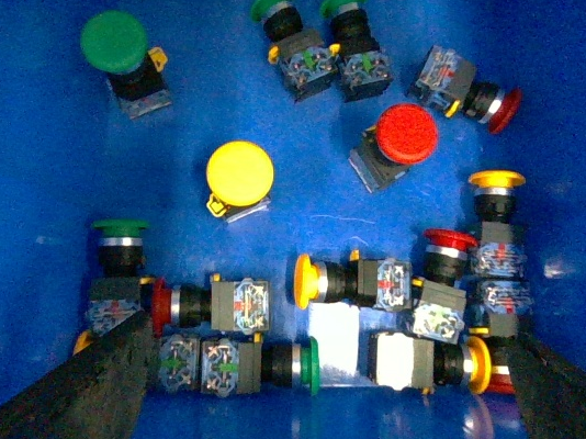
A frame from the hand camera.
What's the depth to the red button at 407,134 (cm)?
The z-distance from the camera to the red button at 407,134 is 26.1 cm.
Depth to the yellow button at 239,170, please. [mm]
The camera sees the yellow button at 239,170 at a depth of 250 mm.
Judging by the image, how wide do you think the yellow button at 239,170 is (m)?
The true width of the yellow button at 239,170 is 0.039 m.
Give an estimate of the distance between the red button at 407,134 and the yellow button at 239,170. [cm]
The distance from the red button at 407,134 to the yellow button at 239,170 is 10.2 cm.
